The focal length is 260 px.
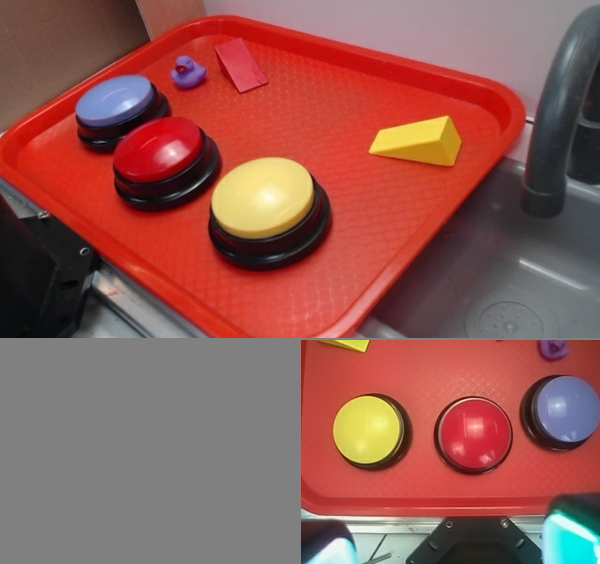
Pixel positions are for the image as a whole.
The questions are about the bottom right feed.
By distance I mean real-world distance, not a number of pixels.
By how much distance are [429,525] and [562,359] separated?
25.6 centimetres

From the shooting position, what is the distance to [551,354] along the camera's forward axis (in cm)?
29.5

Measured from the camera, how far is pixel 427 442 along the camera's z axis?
0.301m

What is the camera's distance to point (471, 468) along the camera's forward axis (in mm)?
279

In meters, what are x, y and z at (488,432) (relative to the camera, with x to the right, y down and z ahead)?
(0.040, -0.020, 0.272)

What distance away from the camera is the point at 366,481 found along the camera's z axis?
0.981ft

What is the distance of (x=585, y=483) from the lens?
11.78 inches

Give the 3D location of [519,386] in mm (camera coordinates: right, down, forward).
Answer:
(84, -79, 304)

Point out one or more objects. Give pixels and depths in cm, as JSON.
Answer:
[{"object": "red button", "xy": [473, 435], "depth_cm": 27.0}, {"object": "red tray", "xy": [451, 502], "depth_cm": 29.2}, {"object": "small purple duck", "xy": [553, 346], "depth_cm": 28.6}, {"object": "blue-purple button", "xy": [563, 411], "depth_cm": 26.8}, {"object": "yellow button", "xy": [371, 431], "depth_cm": 27.0}]

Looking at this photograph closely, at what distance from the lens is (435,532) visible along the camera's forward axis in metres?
0.279

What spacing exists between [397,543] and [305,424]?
180 mm

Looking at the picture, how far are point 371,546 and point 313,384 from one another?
208 millimetres

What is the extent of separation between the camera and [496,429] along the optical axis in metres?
0.274

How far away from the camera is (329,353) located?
307mm

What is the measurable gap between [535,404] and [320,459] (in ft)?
0.835
